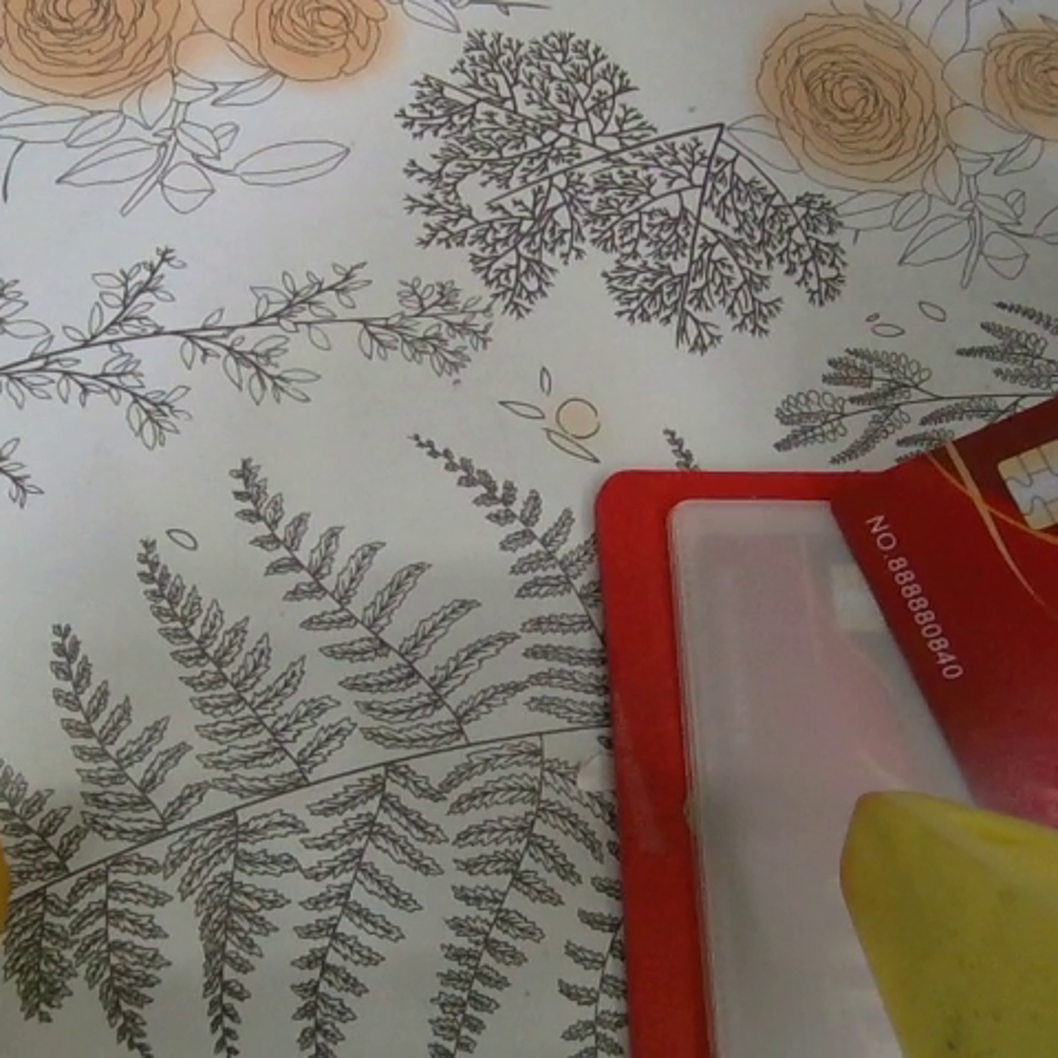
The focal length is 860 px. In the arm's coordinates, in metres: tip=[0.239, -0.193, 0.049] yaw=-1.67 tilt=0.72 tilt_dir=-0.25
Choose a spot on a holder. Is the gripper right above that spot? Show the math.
Holder: at (646, 728)
Spot straight below the gripper: (390, 822)
Gap right in the picture: about 0.039 m
Gap up in the picture: about 0.013 m
Picture right, in the arm's axes = (cos(yaw), sin(yaw)) = (cos(-1.67), sin(-1.67)) = (-0.099, -0.995)
Picture up, in the arm's axes = (-sin(yaw), cos(yaw)) = (0.995, -0.099)
Move = gap right * picture right + gap up * picture up = 0.039 * (-0.099, -0.995) + 0.013 * (0.995, -0.099) = (0.009, -0.040) m
Goal = tip + move = (0.239, -0.193) + (0.009, -0.040) = (0.248, -0.233) m
Length of the move = sqrt(0.009^2 + (-0.040)^2) = 0.041 m
Lined up (within 0.02 m)? 0.041 >= 0.02, so no
